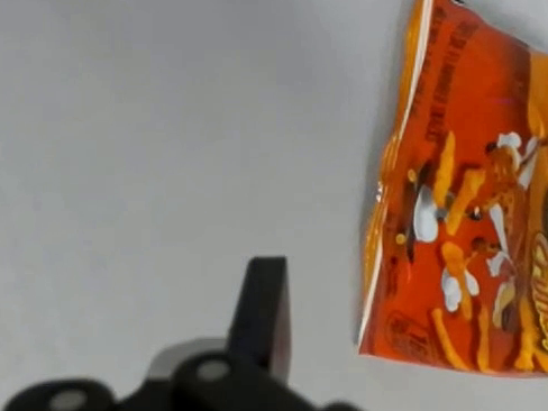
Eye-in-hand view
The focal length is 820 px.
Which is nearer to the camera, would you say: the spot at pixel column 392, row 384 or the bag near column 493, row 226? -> The bag near column 493, row 226.
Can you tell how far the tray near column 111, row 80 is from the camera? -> About 24.9 centimeters.
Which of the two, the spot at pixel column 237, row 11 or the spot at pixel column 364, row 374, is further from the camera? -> The spot at pixel column 364, row 374.
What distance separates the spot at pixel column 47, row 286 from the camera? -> About 27.3 centimeters.
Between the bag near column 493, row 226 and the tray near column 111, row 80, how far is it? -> About 12.0 centimeters.
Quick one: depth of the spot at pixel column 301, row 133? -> About 25.4 centimeters.
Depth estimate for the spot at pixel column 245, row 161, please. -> About 25.7 centimeters.
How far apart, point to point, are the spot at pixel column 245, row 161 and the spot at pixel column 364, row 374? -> About 8.7 centimeters.
